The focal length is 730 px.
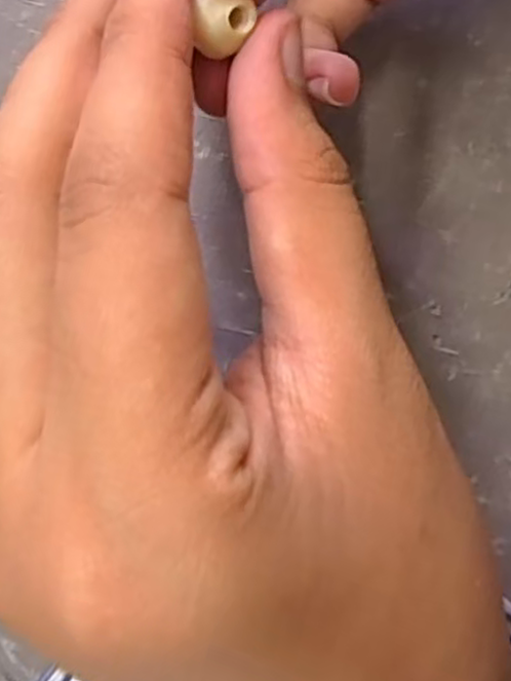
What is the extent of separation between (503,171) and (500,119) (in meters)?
0.014

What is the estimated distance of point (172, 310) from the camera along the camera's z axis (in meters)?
0.084

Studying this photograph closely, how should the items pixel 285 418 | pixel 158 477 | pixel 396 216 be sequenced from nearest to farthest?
pixel 158 477
pixel 285 418
pixel 396 216

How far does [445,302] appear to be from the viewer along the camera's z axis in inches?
7.46

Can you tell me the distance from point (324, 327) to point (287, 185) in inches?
0.81

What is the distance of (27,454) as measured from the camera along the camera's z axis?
9.0cm

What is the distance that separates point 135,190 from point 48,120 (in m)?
0.020

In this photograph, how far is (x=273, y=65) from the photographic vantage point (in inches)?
3.99

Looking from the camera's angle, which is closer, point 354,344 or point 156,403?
point 156,403

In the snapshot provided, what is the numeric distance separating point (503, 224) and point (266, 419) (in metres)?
0.118

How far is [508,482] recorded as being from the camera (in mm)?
192

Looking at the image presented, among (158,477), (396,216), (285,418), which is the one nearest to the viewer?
(158,477)

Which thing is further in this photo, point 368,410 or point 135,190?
point 368,410

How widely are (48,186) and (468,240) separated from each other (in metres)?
0.127

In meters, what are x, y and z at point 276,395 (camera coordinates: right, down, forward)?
(0.003, 0.007, 0.105)

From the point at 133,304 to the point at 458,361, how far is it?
126 millimetres

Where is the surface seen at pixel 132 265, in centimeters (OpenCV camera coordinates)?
(-1.4, -0.9, 8.2)

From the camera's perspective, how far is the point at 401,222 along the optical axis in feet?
0.614

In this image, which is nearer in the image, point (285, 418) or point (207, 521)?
point (207, 521)

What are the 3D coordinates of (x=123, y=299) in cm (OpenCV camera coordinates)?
(-1.5, -0.5, 8.1)

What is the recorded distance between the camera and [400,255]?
0.188 metres

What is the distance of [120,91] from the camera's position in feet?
0.286

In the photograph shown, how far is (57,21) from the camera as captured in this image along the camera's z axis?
0.097m
